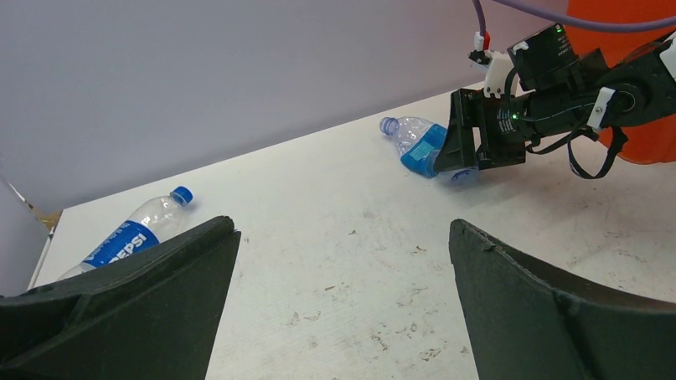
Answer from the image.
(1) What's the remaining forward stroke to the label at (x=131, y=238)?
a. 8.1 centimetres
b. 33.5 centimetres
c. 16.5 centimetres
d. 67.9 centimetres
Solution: c.
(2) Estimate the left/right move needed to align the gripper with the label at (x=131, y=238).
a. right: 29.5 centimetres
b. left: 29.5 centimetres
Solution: b.
